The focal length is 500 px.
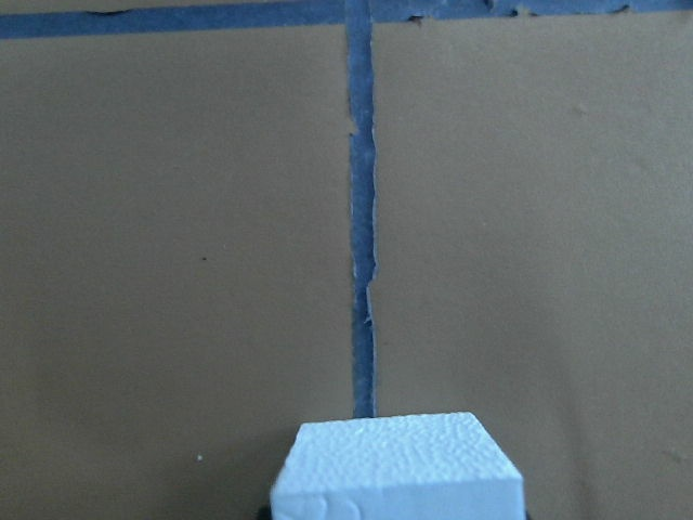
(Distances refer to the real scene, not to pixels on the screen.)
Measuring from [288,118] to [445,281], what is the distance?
0.084m

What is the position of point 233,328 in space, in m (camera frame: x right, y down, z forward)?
(-0.042, 0.026, 0.183)

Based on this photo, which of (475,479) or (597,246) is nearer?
(475,479)

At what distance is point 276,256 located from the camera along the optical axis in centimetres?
18.4

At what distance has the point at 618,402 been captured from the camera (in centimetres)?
17.7

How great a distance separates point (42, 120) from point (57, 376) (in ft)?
0.318

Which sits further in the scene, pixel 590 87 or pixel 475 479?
pixel 590 87

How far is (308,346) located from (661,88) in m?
0.161

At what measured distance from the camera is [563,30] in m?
0.186

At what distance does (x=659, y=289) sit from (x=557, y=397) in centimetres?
5.3

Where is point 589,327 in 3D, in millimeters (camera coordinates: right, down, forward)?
(86, 25, 179)

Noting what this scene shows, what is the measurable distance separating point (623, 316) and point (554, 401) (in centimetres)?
3.9

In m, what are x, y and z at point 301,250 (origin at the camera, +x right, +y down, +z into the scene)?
(-0.017, -0.003, 0.184)

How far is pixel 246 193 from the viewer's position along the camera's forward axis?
0.186 metres

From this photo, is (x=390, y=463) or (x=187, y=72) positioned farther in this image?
(x=187, y=72)

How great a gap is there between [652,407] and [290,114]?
168 mm

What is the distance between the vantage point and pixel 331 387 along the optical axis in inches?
7.11

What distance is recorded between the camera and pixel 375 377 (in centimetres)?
18.0

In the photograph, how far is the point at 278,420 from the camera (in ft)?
0.592

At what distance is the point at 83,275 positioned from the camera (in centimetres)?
18.6

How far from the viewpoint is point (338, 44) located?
189 millimetres
